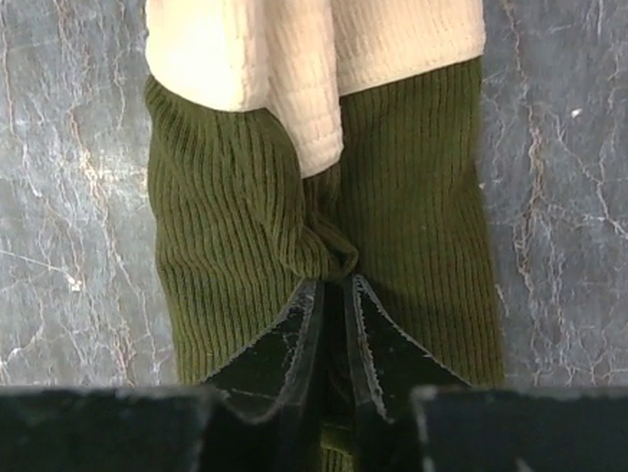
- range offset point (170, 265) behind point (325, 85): 0.034 m
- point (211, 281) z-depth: 0.140 m
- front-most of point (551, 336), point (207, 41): point (207, 41)
